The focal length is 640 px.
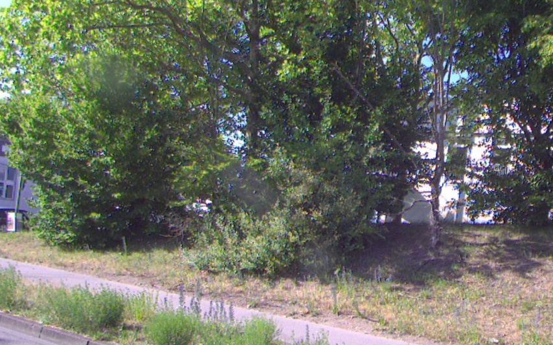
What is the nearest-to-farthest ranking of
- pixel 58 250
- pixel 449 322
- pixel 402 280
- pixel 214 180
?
pixel 449 322
pixel 402 280
pixel 214 180
pixel 58 250

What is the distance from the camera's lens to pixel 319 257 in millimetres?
14352

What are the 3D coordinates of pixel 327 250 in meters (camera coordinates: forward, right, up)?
(14.35, 1.16, -1.68)

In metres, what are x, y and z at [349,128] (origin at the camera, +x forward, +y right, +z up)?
(16.53, 1.88, 1.09)

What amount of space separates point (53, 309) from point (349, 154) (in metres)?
8.63

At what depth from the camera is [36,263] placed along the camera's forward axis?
17173mm

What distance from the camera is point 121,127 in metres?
18.0

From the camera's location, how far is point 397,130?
1805 cm

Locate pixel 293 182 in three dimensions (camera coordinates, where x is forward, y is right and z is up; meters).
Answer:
(14.76, 0.39, -0.22)

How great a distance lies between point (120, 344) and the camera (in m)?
8.10

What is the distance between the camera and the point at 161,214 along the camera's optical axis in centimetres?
1809

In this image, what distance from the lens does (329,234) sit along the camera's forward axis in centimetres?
1399

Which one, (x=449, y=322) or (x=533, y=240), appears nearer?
(x=449, y=322)

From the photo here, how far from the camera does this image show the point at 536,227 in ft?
48.2

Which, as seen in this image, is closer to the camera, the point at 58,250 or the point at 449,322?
the point at 449,322

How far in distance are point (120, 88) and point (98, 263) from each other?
4.43 metres

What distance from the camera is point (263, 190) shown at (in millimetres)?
14789

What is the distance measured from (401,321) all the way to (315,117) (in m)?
8.07

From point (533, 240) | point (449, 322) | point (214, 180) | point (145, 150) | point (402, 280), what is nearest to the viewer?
point (449, 322)

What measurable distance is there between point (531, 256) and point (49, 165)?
13.0 metres

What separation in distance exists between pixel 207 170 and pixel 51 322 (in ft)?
21.2

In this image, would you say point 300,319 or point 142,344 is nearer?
point 142,344

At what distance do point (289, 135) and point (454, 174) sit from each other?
180 inches
